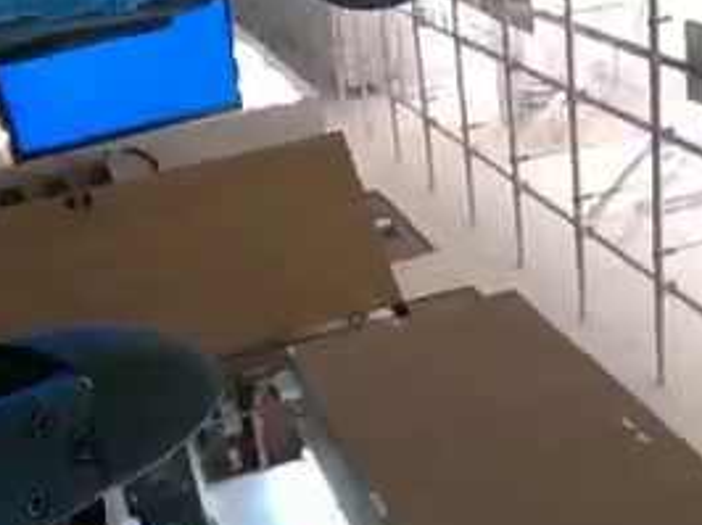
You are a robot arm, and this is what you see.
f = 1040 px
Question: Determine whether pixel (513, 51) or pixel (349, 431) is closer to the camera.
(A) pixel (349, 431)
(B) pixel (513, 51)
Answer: (A) pixel (349, 431)

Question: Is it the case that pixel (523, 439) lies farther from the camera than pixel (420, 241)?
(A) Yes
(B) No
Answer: (B) No

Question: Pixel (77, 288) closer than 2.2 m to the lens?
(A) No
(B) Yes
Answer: (A) No

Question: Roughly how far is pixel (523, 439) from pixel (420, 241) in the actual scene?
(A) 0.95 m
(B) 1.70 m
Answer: (B) 1.70 m

